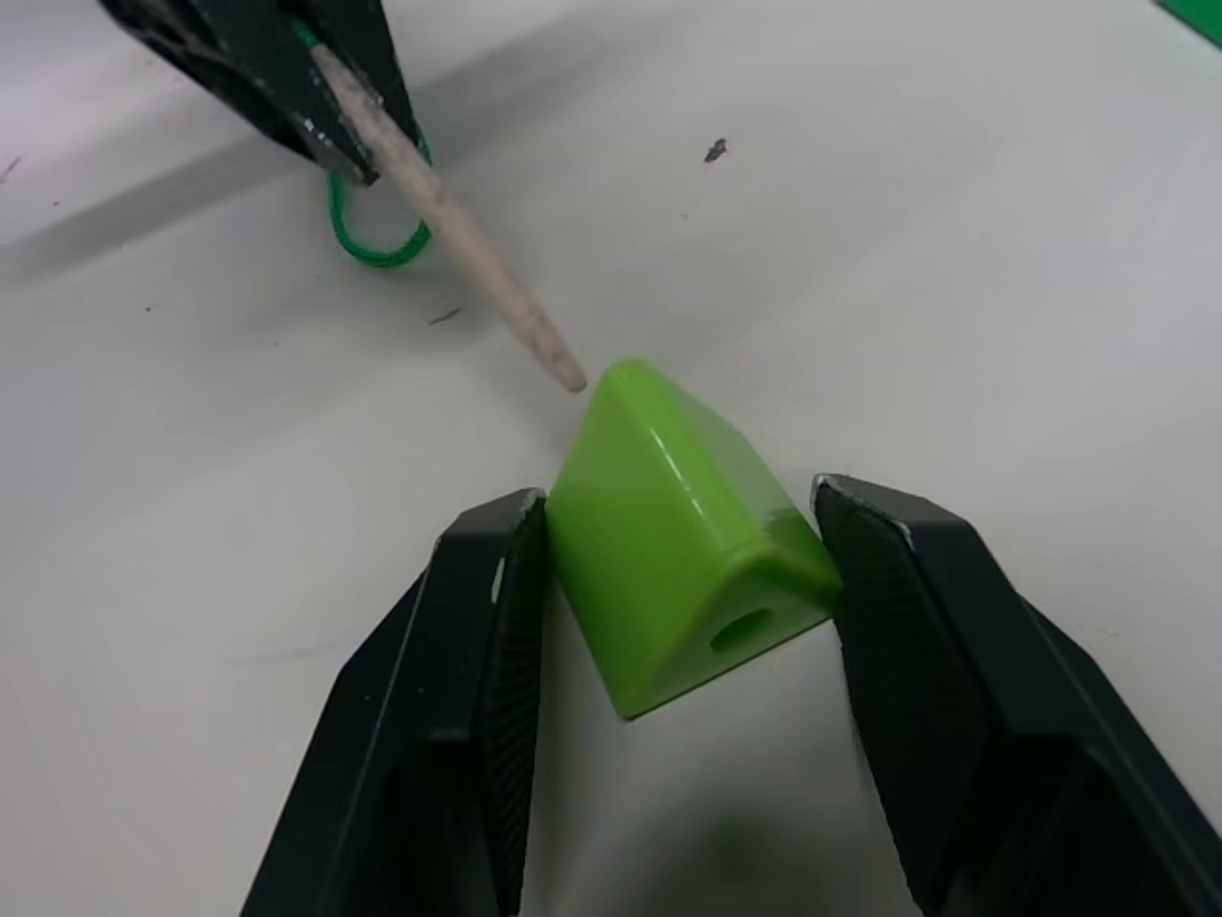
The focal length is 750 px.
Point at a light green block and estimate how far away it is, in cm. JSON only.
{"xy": [680, 537], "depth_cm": 7.5}
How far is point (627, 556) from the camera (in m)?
0.082
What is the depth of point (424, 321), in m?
0.122
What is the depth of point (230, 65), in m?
0.093
